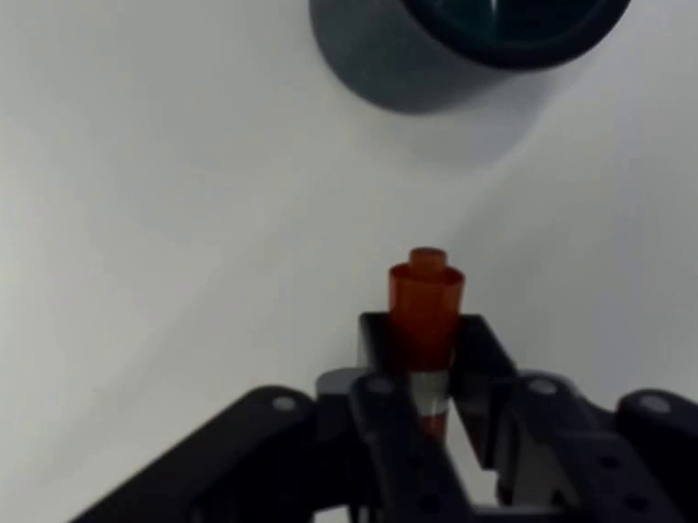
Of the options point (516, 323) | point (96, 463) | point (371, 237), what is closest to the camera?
point (96, 463)

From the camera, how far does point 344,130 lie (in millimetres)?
309

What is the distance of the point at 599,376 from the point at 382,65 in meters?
0.191

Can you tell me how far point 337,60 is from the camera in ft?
1.011

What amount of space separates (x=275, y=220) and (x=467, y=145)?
0.102 meters

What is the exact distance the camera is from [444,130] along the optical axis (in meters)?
0.326

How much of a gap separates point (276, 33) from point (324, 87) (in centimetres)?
3.2

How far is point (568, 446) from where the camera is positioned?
103mm

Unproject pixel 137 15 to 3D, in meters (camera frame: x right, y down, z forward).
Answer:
(-0.090, -0.104, 0.281)

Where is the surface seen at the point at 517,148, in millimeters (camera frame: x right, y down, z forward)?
(82, -55, 338)

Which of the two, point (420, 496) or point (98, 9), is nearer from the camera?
point (420, 496)

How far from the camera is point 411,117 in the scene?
0.320m

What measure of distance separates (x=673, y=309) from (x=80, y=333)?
29.8 cm

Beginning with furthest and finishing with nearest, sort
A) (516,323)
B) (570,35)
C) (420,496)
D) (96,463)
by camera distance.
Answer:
1. (516,323)
2. (96,463)
3. (570,35)
4. (420,496)

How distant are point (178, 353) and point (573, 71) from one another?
0.238 meters

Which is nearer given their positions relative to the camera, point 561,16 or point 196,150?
point 561,16

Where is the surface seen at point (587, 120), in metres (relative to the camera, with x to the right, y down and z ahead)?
(0.119, -0.071, 0.351)

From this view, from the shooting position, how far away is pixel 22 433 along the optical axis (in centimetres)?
26.4

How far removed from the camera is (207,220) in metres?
0.289

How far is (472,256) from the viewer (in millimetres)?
330

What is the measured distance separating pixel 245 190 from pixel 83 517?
0.710 feet

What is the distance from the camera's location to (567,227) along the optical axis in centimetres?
34.7

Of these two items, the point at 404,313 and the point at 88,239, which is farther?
the point at 88,239
